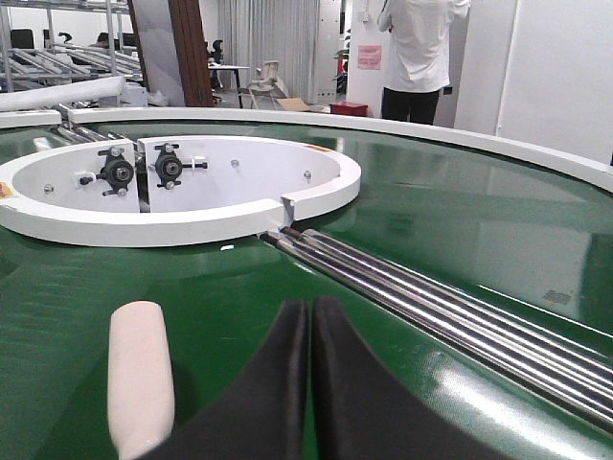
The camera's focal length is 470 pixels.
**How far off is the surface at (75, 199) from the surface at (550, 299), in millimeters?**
About 841 mm apart.

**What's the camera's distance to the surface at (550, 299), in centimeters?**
I'd say 52.3 cm.

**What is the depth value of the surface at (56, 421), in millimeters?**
The depth is 330 mm.

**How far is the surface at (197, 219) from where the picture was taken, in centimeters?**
Looks like 60.5 cm.

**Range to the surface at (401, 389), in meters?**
The camera is 0.081 m from the surface at (401, 389).

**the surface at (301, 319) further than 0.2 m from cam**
no

